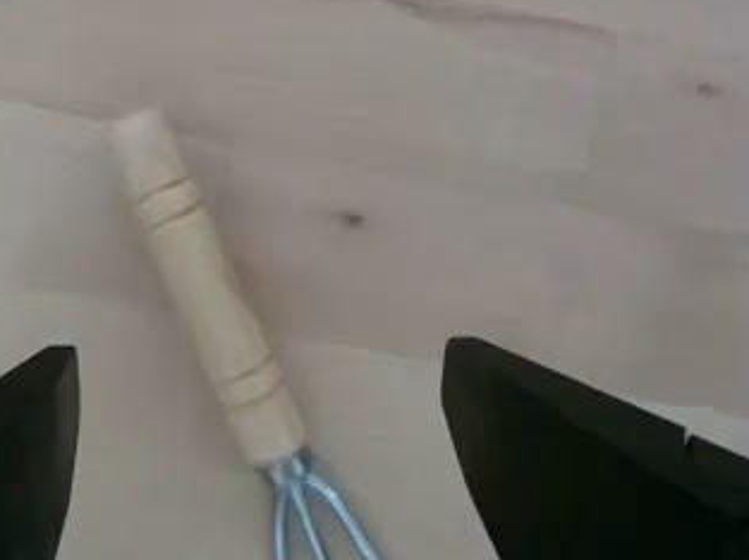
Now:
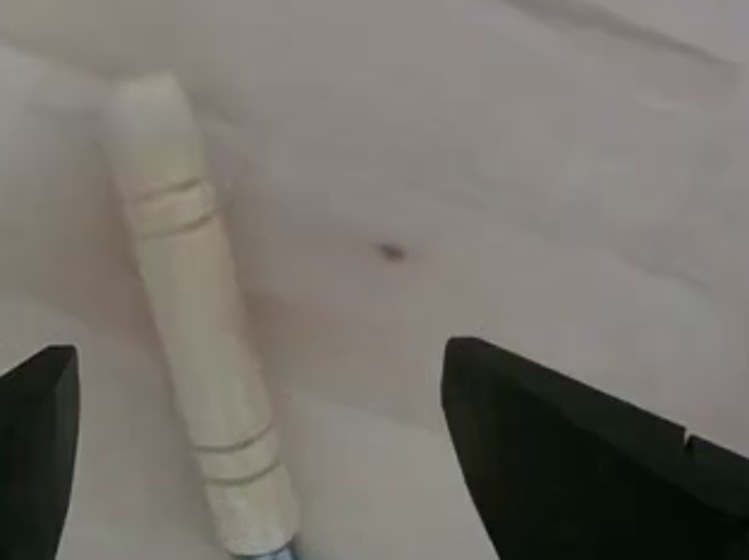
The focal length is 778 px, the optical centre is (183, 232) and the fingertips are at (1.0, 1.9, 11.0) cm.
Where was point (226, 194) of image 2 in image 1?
[212, 189]
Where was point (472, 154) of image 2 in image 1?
[403, 133]
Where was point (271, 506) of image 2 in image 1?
[278, 421]
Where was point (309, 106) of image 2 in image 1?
[267, 114]
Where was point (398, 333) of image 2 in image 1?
[369, 281]
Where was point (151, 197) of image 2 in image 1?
[148, 198]
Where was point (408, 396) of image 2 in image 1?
[386, 330]
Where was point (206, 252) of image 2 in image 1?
[197, 232]
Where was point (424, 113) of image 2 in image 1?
[358, 107]
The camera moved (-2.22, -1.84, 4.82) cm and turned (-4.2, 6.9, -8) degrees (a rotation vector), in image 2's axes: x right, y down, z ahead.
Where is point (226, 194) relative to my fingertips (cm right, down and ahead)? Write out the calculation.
In image 1: (212, 189)
Lens distortion: small
Corrected for the turn = (212, 189) rotated by (4.2, -6.9, 8) degrees = (128, 129)
Disparity in x = 128 - 226 = -98 px
Pixels from centre = 128 - 183 = -55 px
Depth = (focal length * move right - pixels from centre * move ahead) / disparity = (778 * (-2.22) - (-55) * 4.82) / (-98) = (-1727.16 - (-265.1)) / (-98) = -1462.06 / (-98) = 14.9 cm
Right of the camera = (x - centre x) * depth / focal length = (226 - 183) * 14.9 / 778 = 0.8 cm
Down from the camera = (y - centre y) * depth / focal length = (194 - 232) * 14.9 / 778 = -0.7 cm
From the fingertips = (right, down, depth) - fingertips = (0.8, -0.7, 14.9) - (1.0, 1.9, 11.0) = (-0.2, -2.6, 3.9) cm
Between the fingers? no
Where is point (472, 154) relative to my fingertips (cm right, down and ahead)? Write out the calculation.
In image 1: (403, 133)
Lens distortion: small
Corrected for the turn = (403, 133) rotated by (4.2, -6.9, 8) degrees = (322, 103)
Disparity in x = 322 - 472 = -150 px
Pixels from centre = 322 - 183 = 139 px
Depth = (focal length * move right - pixels from centre * move ahead) / disparity = (778 * (-2.22) - 139 * 4.82) / (-150) = (-1727.16 - 669.98) / (-150) = -2397.14 / (-150) = 16.0 cm
Right of the camera = (x - centre x) * depth / focal length = (472 - 183) * 16.0 / 778 = 5.9 cm
Down from the camera = (y - centre y) * depth / focal length = (154 - 232) * 16.0 / 778 = -1.6 cm
From the fingertips = (right, down, depth) - fingertips = (5.9, -1.6, 16.0) - (1.0, 1.9, 11.0) = (4.9, -3.5, 5.0) cm
Between the fingers? no
